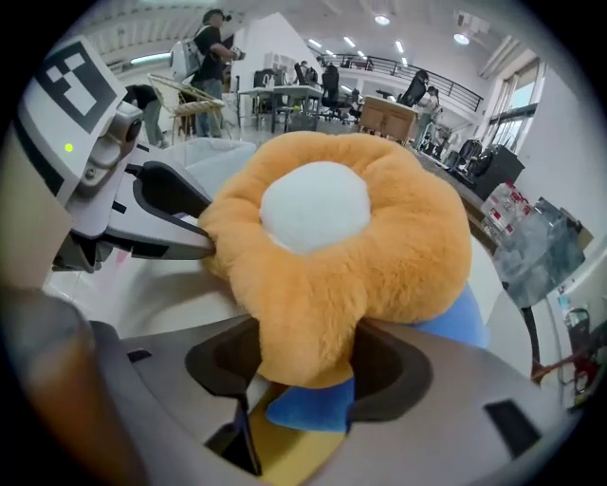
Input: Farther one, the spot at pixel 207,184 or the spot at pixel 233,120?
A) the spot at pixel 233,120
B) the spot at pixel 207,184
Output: A
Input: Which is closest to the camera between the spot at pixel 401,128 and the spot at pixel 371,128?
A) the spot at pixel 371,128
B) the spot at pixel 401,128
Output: B
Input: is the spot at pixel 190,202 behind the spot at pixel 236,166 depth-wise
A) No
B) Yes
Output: A
